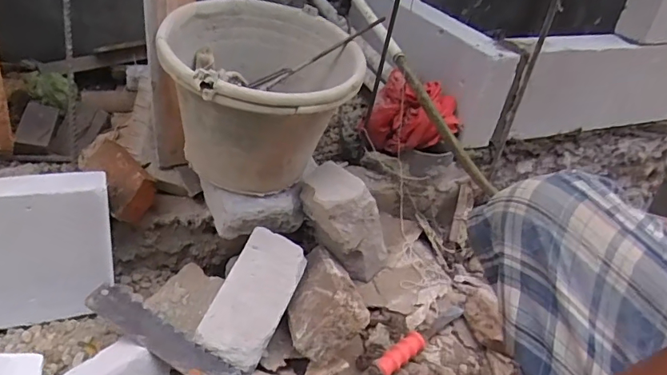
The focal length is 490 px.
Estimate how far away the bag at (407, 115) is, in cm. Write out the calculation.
Edge pixels: (366, 122), (460, 122)
Real size ≈ 19.1 cm
Size in the image = 460 − 366 = 94 px
Depth = focal length × real size / size in the image = 490 × 19.1 / 94 = 99.6 cm
